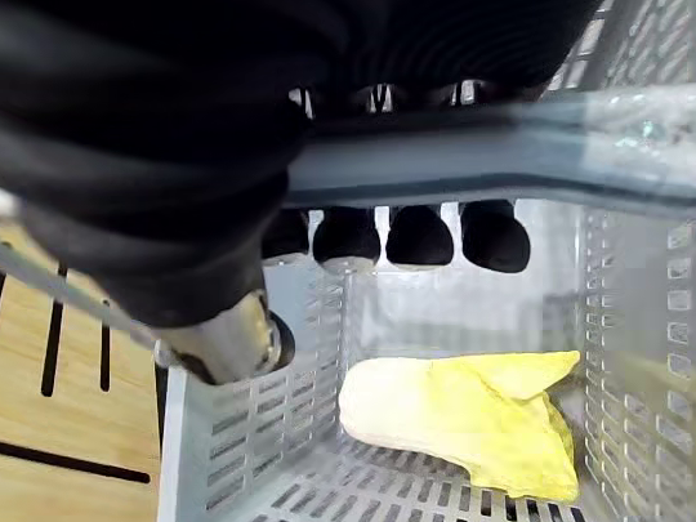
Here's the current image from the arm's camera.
- Is the handle at pixel (565,159) nearer the camera than the point at (512,320), or is it the reverse?
- The handle at pixel (565,159)
- Who is nearer to the camera, the point at (473,499) or the point at (441,240)?
- The point at (441,240)
- Camera distance of the point at (593,175)? Give it in cm.
- Roughly 6.1 cm
- Could you work out the distance between the point at (512,320) and the handle at pixel (565,159)? Give it in cm.
- Roughly 29.4 cm
